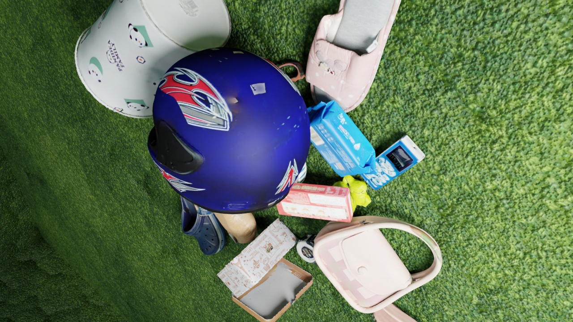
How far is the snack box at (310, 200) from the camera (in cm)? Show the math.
Opposite edges: (277, 204), (353, 213)
Real span ≈ 15.0 cm
Span in pixels = √((353 − 277)² + (213 − 204)²) = 77 px
Focal length ≈ 410 px
Depth = focal length × real span / span in pixels = 410 × 15.0 / 77 = 79.9 cm
